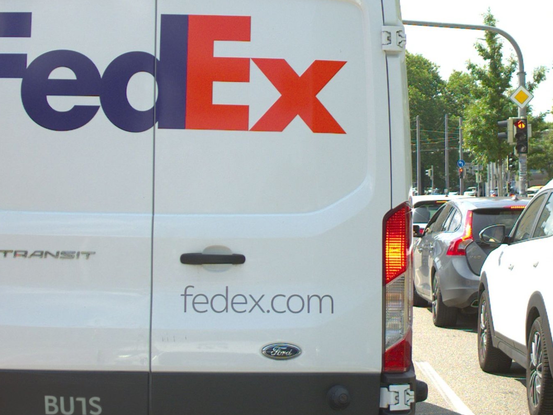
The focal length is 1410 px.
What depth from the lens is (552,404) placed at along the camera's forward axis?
9.05m

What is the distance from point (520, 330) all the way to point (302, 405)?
5.84 meters

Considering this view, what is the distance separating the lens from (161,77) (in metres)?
5.22

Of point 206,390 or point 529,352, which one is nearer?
point 206,390

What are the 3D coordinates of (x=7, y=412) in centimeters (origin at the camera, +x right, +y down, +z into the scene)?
(-98, 74, 515)

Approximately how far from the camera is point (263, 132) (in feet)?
17.0

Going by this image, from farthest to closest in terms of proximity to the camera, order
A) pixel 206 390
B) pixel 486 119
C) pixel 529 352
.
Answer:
pixel 486 119
pixel 529 352
pixel 206 390

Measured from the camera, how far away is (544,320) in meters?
9.63

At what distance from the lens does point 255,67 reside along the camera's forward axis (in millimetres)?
5236

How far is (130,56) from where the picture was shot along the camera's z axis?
17.2ft

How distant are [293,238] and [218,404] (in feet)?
2.16

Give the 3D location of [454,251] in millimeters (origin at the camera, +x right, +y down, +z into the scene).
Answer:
(1925, 477, 15326)

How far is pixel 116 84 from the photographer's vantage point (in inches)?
204

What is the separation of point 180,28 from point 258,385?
1327 millimetres

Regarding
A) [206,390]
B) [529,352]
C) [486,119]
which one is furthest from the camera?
[486,119]

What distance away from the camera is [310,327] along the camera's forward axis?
5126 millimetres

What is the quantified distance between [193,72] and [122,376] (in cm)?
114

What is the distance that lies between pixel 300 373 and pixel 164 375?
493 millimetres

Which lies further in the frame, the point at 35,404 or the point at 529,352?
the point at 529,352

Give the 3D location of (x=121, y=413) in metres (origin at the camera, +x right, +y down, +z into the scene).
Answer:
(-0.56, 0.74, 5.14)

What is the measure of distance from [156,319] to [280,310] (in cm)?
46

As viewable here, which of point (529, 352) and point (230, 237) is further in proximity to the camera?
point (529, 352)

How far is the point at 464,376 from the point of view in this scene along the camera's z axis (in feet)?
38.7
